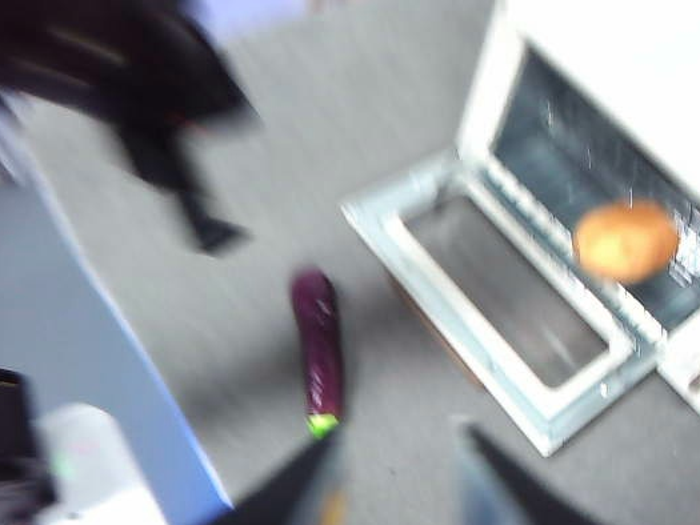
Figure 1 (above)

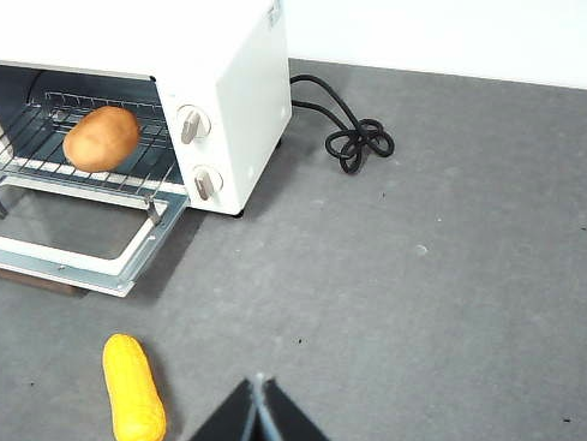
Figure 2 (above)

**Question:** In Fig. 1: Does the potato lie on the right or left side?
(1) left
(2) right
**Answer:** 2

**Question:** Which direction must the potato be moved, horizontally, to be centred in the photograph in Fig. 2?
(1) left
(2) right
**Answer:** 2

